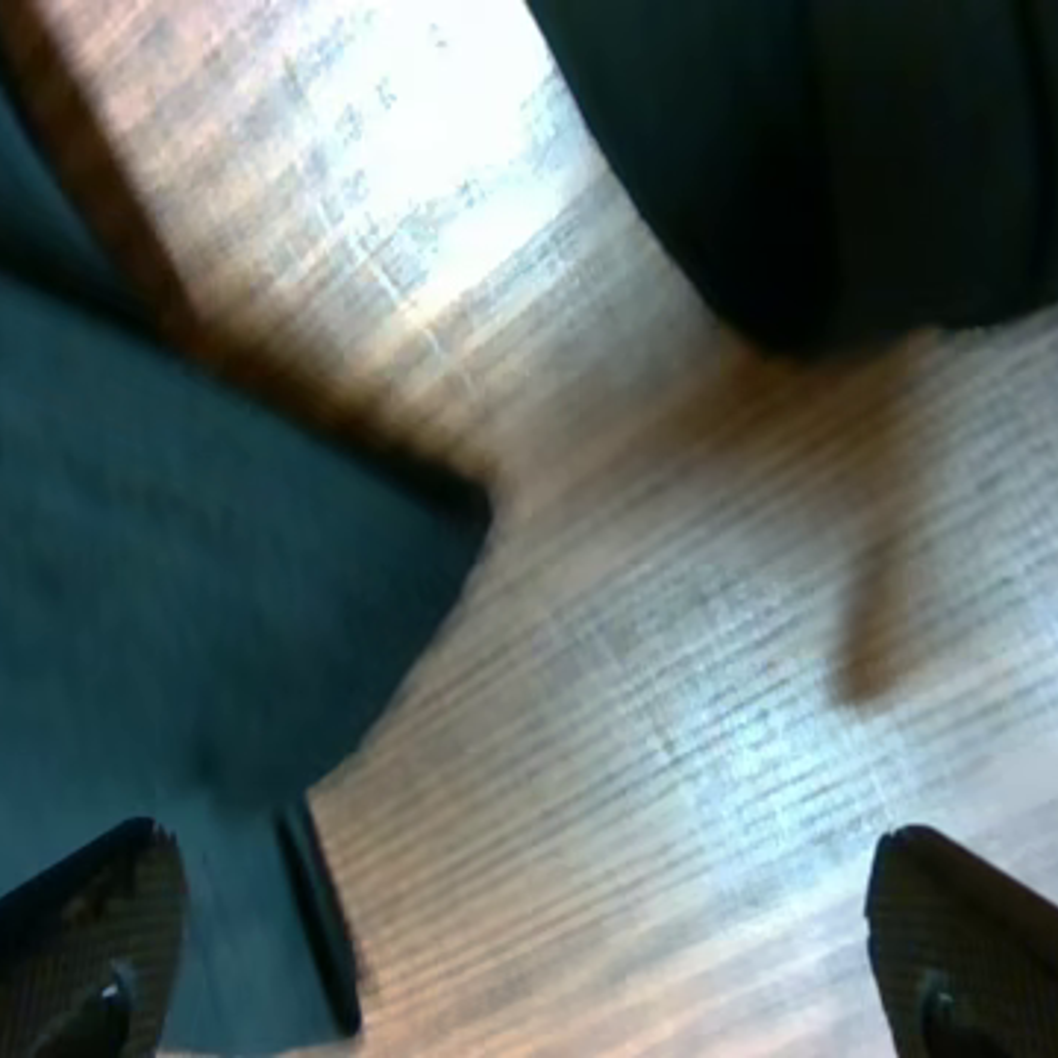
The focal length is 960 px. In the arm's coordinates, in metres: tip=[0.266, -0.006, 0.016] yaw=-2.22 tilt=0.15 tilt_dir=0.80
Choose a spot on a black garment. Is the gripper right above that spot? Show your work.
Black garment: at (19, 603)
Going straight down, the gripper lands at: (555, 719)
Error right in the picture ≈ -0.071 m
Error up in the picture ≈ 0.010 m
Picture right, in the arm's axes = (cos(yaw), sin(yaw)) = (cos(-2.22), sin(-2.22)) = (-0.605, -0.797)
Picture up, in the arm's axes = (-sin(yaw), cos(yaw)) = (0.797, -0.605)
Move = error right · picture right + error up · picture up = -0.071 · (-0.605, -0.797) + 0.010 · (0.797, -0.605) = (0.051, 0.051) m
Goal = tip + move = (0.266, -0.006) + (0.051, 0.051) = (0.317, 0.045) m
Distance to move = √(0.051² + 0.051²) = 0.072 m
Lined up (within 0.02 m)? 0.072 ≥ 0.02, so no
